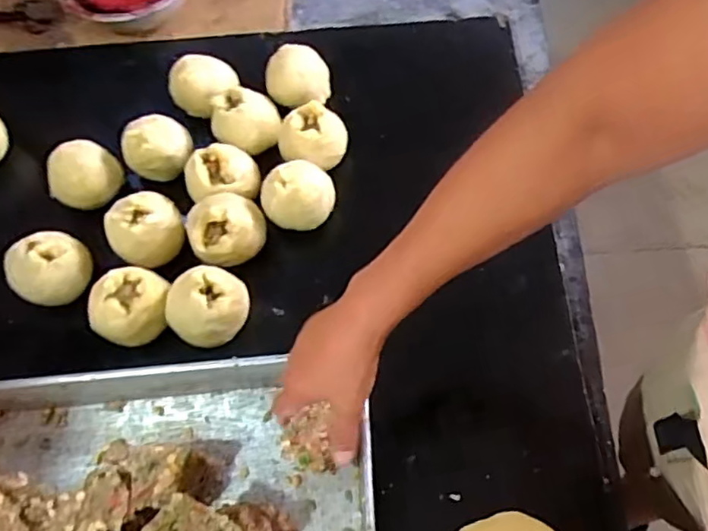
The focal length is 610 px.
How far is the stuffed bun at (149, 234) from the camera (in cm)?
64.3
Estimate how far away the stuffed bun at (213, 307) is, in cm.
59.3
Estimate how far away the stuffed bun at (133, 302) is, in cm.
59.5
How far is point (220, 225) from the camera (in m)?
0.608
